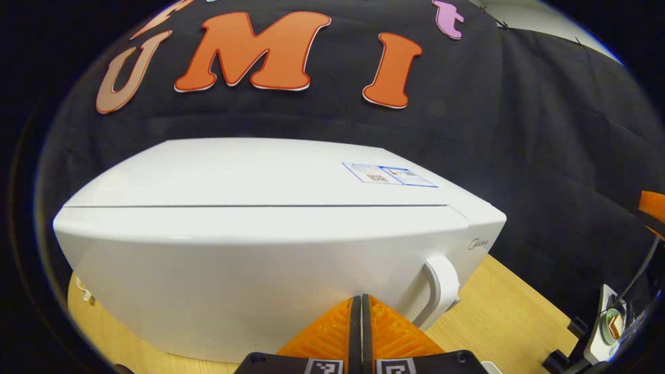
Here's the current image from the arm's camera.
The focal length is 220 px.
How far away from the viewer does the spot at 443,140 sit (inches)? 27.9
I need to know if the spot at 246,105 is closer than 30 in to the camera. yes
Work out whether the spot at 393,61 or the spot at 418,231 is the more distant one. spot at 393,61
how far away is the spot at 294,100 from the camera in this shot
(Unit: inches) 21.0
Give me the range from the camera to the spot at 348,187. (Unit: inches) 6.3
